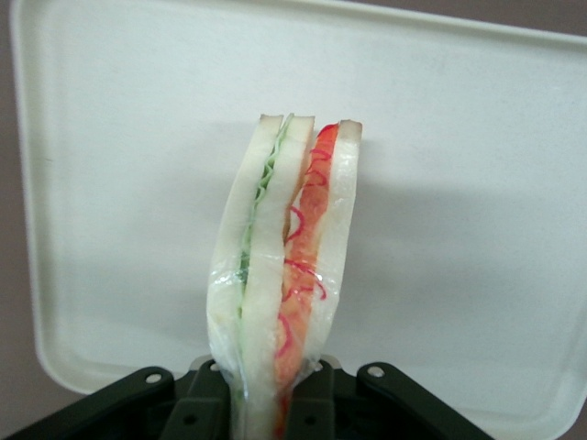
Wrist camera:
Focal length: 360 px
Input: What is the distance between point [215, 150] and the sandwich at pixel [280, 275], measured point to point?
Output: approx. 4.9 inches
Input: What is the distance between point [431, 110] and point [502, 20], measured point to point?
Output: approx. 2.2 inches
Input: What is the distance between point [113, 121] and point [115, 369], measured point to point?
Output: approx. 6.9 inches
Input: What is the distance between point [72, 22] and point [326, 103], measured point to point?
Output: approx. 5.8 inches
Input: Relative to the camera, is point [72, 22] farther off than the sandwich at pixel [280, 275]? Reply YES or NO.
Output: YES
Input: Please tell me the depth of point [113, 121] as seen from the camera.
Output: approx. 8.3 inches
